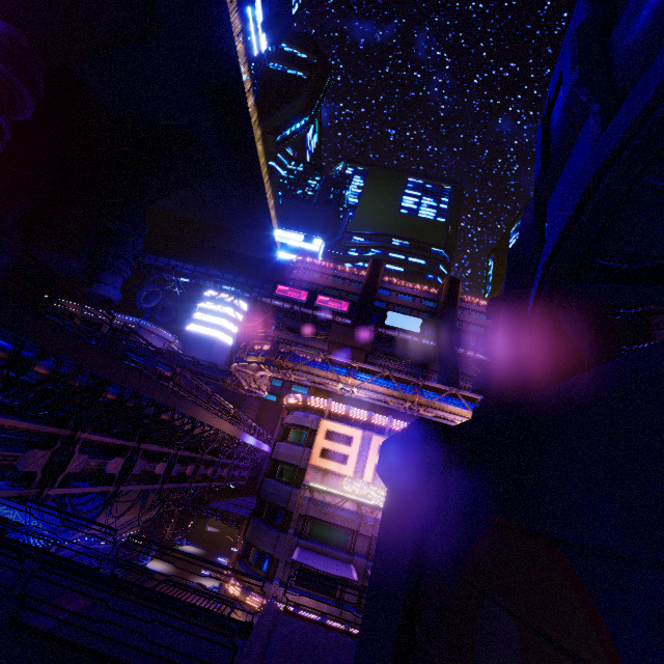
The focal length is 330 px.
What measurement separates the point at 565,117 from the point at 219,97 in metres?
71.3

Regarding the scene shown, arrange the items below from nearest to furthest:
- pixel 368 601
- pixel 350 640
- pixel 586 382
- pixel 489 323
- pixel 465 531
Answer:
pixel 586 382
pixel 465 531
pixel 368 601
pixel 350 640
pixel 489 323

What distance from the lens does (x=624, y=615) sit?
1.65 metres

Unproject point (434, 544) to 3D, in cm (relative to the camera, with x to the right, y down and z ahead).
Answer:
(135, 280, 438)

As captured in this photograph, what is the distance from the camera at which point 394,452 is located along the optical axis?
21.1 ft

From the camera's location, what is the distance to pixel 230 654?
8.87 m

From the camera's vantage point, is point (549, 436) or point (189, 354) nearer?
point (549, 436)

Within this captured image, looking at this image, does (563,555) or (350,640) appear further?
(350,640)

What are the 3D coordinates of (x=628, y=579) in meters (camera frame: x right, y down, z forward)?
(1.50, 1.25, 1.68)

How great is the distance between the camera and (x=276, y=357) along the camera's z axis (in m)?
25.1

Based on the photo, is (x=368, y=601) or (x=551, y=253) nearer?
(x=551, y=253)

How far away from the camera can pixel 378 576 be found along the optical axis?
20.8ft

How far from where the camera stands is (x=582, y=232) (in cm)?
196

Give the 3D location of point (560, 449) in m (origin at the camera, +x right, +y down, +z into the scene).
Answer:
(1.52, 0.78, 2.20)

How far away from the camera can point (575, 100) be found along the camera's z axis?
6.57 feet

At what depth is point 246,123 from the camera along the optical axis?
224 feet

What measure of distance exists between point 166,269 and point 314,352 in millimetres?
50866

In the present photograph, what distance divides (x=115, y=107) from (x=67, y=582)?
7895cm

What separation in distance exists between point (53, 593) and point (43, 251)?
61.1 metres

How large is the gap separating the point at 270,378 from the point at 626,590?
34486mm

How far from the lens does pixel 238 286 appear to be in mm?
62344

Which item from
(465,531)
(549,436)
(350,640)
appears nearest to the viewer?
(549,436)

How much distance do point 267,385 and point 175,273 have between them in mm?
40563
